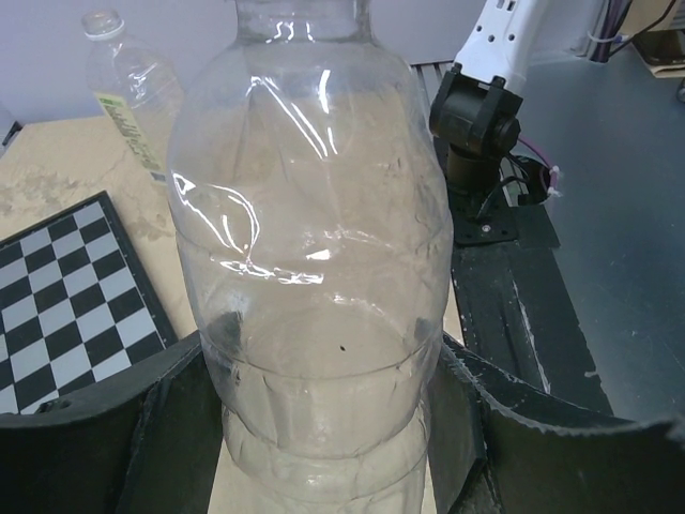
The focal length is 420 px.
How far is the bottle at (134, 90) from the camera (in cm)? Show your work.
Actual span ≈ 9.4 cm
Edges: (105, 111), (171, 64)
Apparent span = sqrt((171 - 105)^2 + (111 - 64)^2) = 81 px
Depth = focal length * actual span / apparent span = 420 * 9.4 / 81 = 48.7 cm
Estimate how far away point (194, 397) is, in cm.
10.4
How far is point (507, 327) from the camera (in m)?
0.412
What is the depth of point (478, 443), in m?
0.077
